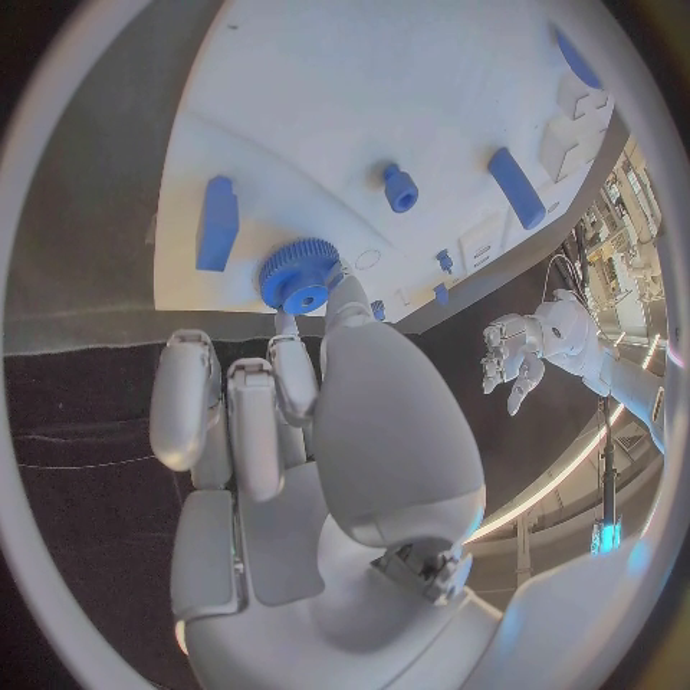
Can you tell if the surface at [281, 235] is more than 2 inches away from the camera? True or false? true
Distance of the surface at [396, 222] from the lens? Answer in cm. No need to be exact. It's about 11 centimeters away.
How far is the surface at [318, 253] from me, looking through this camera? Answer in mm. Approximately 103 millimeters.
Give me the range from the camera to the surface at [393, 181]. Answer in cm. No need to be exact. Approximately 6 centimeters.
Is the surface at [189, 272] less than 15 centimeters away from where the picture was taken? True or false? true
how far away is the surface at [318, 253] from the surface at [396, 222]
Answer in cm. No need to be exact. I get 5 centimeters.
